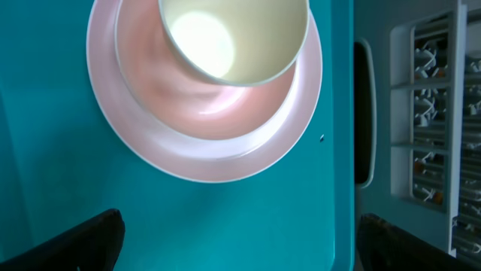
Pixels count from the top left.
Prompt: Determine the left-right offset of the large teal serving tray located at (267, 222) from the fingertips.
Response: 2.8 centimeters to the right

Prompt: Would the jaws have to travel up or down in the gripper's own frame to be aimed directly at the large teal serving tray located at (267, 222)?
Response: down

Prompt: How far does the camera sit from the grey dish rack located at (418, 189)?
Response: 22.2 centimeters

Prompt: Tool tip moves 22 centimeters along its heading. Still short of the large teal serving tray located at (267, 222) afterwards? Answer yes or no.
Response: no

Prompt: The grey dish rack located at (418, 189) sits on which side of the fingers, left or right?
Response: right

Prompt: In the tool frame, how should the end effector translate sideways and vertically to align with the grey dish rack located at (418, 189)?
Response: 16.4 centimeters to the right / 6.9 centimeters down

